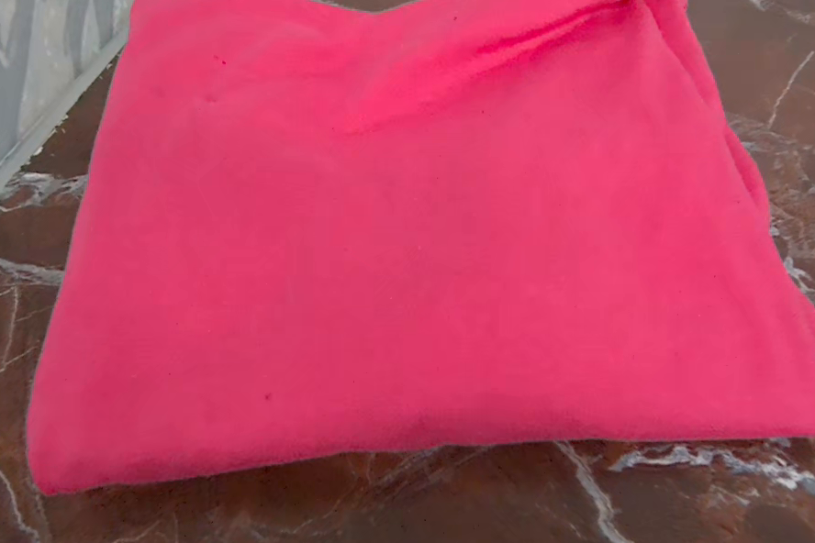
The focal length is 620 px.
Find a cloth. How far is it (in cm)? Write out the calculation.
Position in the image: (425, 219)
Edges: (74, 235), (764, 185)
Apparent size = sqrt((764 - 74)^2 + (235 - 185)^2) = 692 px
True size ≈ 23.2 cm
Distance from the camera = focal length * true size / apparent size = 620 * 23.2 / 692 = 20.8 cm
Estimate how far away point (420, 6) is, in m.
0.271
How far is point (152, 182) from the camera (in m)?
0.217
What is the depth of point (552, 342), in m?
0.176
